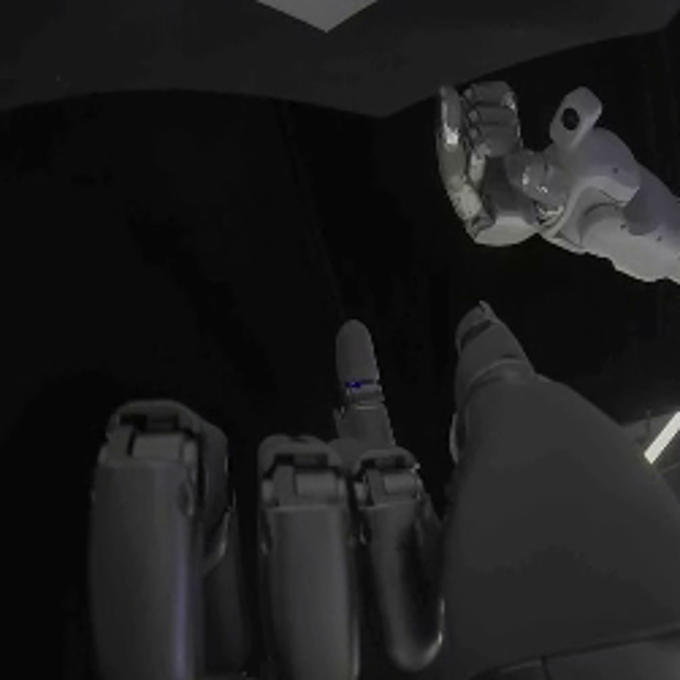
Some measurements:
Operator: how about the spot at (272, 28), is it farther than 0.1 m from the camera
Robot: Yes
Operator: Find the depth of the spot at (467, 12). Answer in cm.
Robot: 37.6
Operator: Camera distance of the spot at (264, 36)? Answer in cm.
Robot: 32.5
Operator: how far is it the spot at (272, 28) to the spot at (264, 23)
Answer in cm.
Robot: 1.5
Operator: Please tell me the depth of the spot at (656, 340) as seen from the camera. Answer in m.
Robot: 0.960
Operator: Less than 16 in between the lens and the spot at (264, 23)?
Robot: Yes
